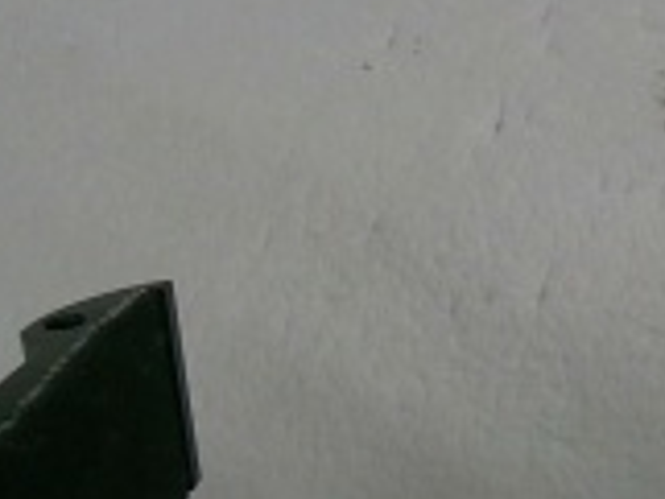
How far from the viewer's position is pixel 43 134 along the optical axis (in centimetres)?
16.9

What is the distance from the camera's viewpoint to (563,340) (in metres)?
0.131

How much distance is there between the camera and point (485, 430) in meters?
0.127

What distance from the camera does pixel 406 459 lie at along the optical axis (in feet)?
0.416

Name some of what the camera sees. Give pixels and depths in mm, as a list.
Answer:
- white mat [505,55]: 161 mm

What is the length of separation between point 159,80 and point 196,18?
16 mm

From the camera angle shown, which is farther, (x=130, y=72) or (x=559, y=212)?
(x=130, y=72)

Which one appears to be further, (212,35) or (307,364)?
(212,35)

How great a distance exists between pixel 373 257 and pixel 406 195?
0.041 feet

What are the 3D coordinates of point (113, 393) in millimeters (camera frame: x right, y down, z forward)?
(-18, 13, 83)

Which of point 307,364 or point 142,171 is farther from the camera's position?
point 142,171

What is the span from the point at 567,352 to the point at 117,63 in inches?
3.86

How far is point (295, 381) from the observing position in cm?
13.6

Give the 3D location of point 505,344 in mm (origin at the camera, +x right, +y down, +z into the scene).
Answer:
(26, 14, 133)

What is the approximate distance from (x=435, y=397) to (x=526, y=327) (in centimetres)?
1.7

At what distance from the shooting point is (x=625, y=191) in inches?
5.59

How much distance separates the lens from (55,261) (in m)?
0.155

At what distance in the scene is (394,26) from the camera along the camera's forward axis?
0.554 ft
